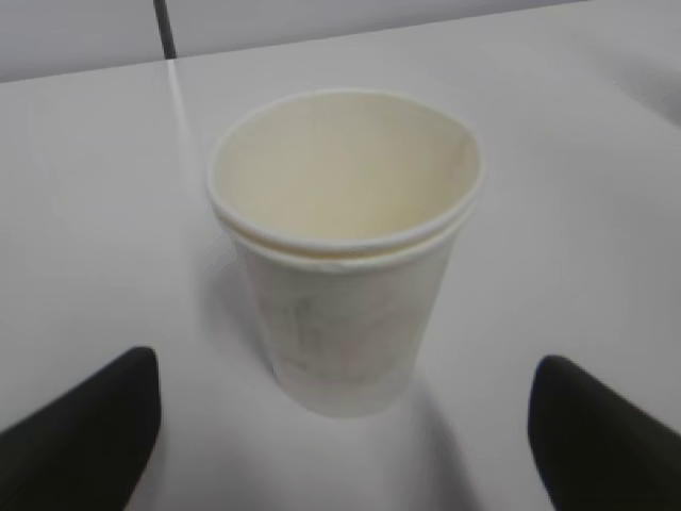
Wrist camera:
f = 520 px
which nearer the spot at (487, 308) vs the spot at (319, 23)	spot at (487, 308)
estimated depth of the spot at (651, 234) (m)	0.235
point-to-point distance the spot at (75, 302)–the spot at (248, 494) (m)	0.104
depth to the spot at (75, 302) (m)	0.201
the spot at (248, 494) camera distance (m)	0.148
distance from camera to the spot at (291, 75) (m)	0.358
measured distance the spot at (291, 75) to the spot at (445, 342) (m)	0.236
